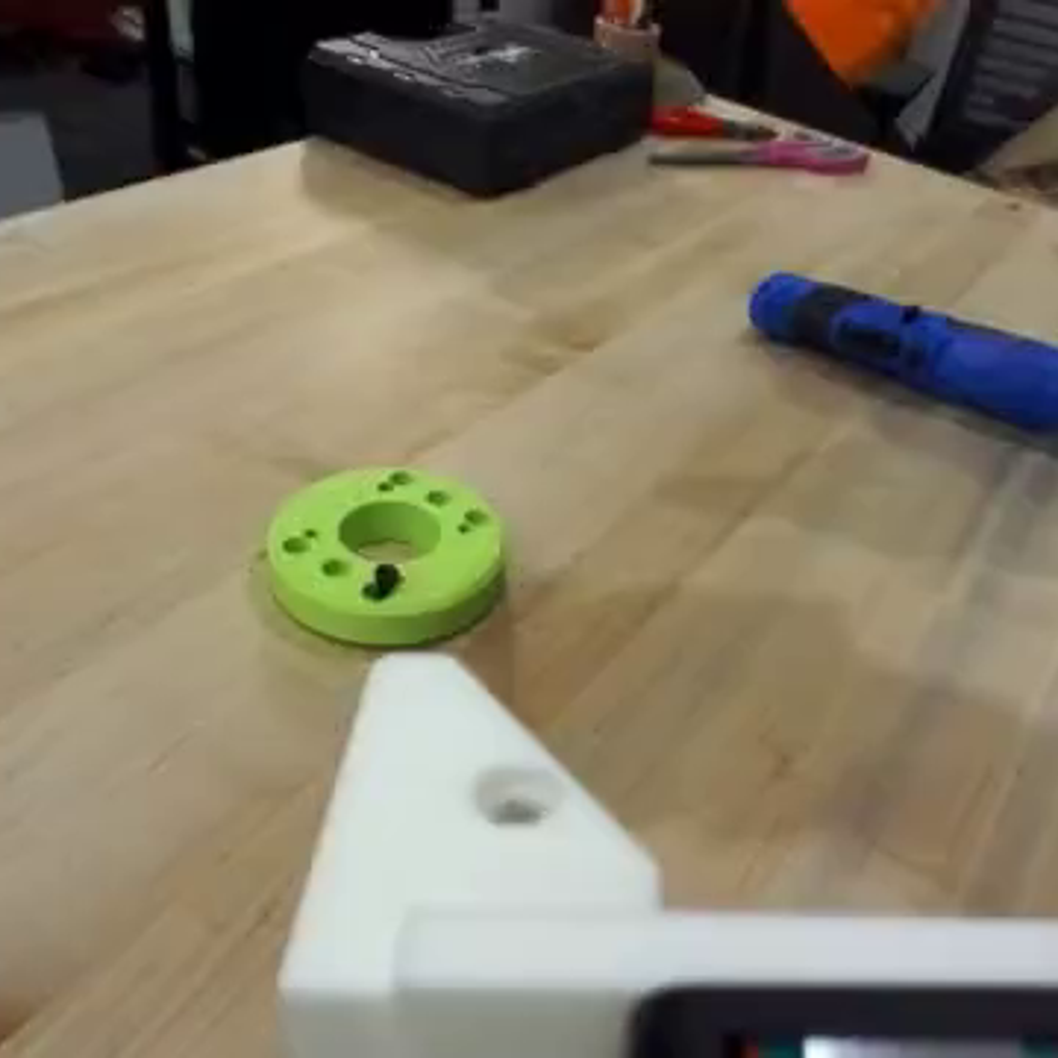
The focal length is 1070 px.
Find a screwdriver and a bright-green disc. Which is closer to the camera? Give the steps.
Screwdriver: at (988, 368), depth ≈ 57.3 cm
Bright-green disc: at (407, 518), depth ≈ 42.3 cm
Depths: 42.3 < 57.3
Closer to the camera: bright-green disc
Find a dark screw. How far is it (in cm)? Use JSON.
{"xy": [386, 574], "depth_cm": 37.9}
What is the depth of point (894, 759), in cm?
38.4
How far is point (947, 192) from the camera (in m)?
0.906
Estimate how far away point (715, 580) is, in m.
0.446
